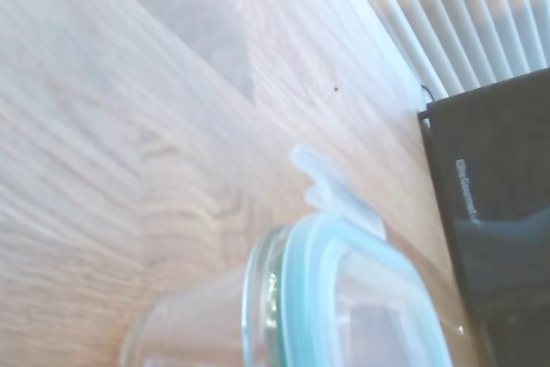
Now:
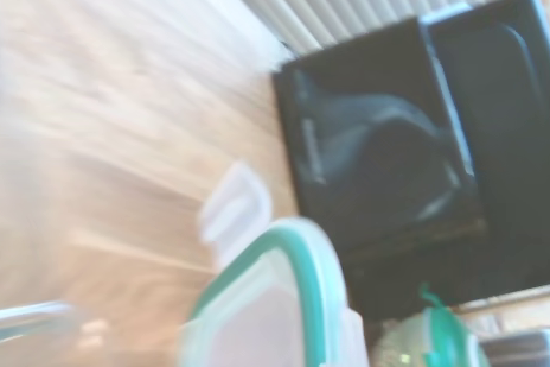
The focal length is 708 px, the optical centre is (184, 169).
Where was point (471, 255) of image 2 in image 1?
out of view
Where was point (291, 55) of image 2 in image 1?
[429, 97]
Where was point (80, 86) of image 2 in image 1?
[301, 91]
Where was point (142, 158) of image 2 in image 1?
[346, 169]
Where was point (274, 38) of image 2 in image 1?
[416, 80]
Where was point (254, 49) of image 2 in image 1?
[404, 87]
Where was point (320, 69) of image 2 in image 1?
[472, 109]
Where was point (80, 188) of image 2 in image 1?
[310, 186]
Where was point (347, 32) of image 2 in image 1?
[477, 82]
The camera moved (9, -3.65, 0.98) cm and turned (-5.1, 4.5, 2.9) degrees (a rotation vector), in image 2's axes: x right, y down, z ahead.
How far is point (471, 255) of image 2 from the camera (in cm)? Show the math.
Same point in image 1: out of view, so can't triangulate
Depth by eye ≈ 70.5 cm
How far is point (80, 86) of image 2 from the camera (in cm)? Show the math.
Same point in image 1: (301, 91)
Lens distortion: small
Without the rotation = (301, 91) rotated by (5.1, -4.5, -2.9) degrees = (240, 23)
Disparity in x = 240 - 80 = 160 px
Pixels from centre = 240 - 184 = 56 px
Depth = (focal length × move right - pixels from centre × move ahead) / disparity = (708 × 9 - 56 × 0.98) / 160 = (6372 - 54.88) / 160 = 6317.12 / 160 = 39.5 cm
